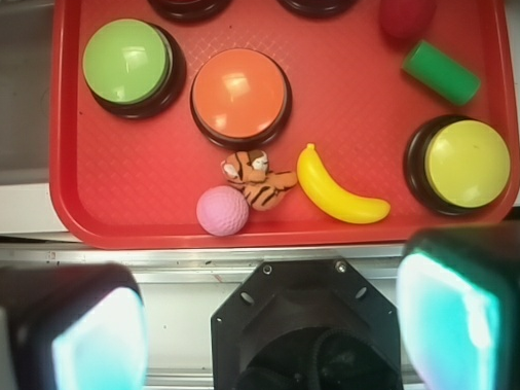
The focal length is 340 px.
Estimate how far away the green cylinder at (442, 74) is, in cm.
28.6
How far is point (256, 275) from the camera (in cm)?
28.1
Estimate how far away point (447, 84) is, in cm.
28.0
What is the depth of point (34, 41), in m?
0.313
